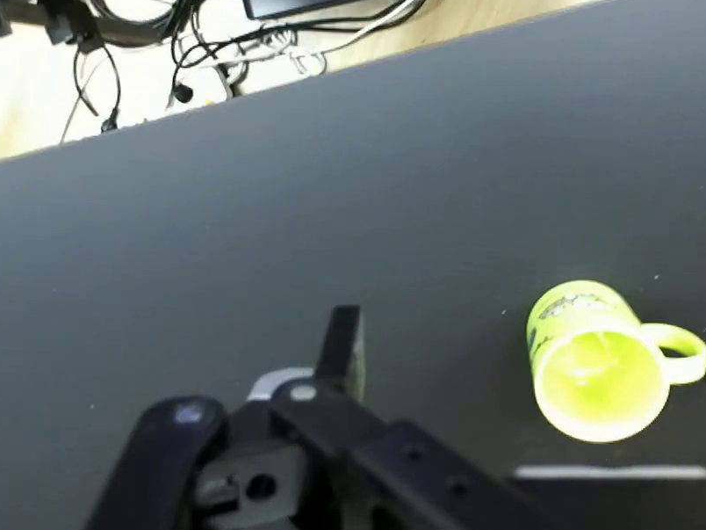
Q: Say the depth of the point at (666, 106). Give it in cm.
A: 44.4 cm
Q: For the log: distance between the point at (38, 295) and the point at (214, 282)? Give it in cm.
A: 15.7 cm
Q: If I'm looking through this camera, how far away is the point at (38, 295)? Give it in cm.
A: 58.0 cm
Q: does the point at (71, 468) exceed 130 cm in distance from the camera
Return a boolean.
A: false
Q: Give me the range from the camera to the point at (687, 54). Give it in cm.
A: 43.3 cm
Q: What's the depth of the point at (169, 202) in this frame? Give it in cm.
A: 53.4 cm
